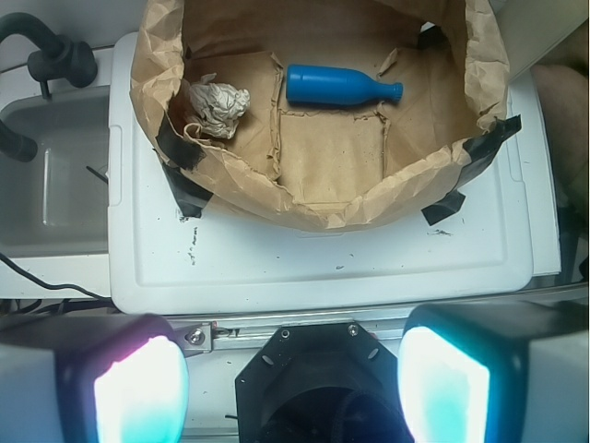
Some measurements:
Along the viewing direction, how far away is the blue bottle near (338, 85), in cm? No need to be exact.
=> It's 29 centimeters away.
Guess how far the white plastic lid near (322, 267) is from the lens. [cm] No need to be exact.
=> It's roughly 30 centimeters from the lens.
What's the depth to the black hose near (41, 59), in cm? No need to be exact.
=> Approximately 29 centimeters.
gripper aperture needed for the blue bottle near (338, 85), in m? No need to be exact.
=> Close to 0.04 meters.
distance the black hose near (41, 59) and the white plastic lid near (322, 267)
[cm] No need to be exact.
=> Somewhere around 36 centimeters.
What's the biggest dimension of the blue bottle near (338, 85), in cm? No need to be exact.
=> 12 centimeters end to end.
